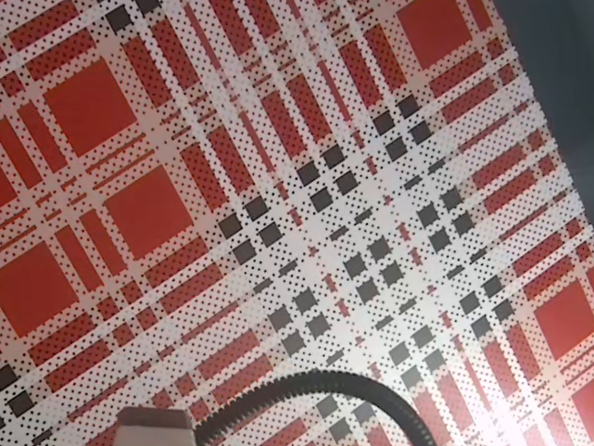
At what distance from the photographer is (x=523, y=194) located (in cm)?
80.6

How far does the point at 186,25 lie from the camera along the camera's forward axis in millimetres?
652

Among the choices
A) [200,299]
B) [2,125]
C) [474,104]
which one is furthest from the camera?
[474,104]

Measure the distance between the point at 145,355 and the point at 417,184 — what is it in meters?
0.349

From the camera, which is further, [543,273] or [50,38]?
[543,273]

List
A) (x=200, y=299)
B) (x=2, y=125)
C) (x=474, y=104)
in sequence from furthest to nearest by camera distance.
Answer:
1. (x=474, y=104)
2. (x=200, y=299)
3. (x=2, y=125)

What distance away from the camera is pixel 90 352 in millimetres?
603

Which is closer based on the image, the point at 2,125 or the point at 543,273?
the point at 2,125

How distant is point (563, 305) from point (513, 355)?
0.084 metres

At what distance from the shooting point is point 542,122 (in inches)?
32.15

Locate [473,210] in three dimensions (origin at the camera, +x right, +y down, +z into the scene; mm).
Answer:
(188, -7, 780)

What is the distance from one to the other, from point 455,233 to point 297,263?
0.191m

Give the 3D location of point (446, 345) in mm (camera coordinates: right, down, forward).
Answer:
(162, 135, 765)

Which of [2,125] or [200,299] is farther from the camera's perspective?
[200,299]

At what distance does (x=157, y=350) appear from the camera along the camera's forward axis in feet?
2.070

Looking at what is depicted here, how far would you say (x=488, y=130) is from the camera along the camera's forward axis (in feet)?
2.588

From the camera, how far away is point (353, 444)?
0.716 metres

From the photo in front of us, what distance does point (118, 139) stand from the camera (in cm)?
62.0

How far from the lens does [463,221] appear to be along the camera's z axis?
776 millimetres

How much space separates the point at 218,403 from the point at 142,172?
242 mm

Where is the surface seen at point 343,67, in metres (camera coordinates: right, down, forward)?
(0.041, -0.151, 0.719)

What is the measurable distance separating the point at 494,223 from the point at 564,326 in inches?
6.01

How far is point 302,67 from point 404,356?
31.9 cm
